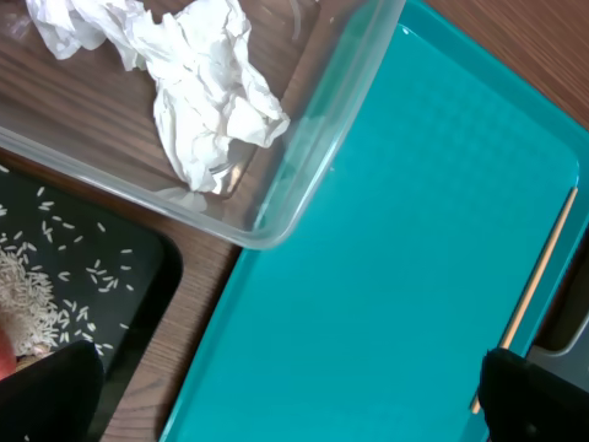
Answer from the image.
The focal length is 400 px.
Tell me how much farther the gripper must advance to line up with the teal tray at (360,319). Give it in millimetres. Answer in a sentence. Along where the gripper points, the separation between its tips and the teal tray at (360,319) is 194 millimetres.
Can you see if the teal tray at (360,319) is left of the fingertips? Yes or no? No
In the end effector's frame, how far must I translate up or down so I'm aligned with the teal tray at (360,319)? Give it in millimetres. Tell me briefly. Shift 149 millimetres down.
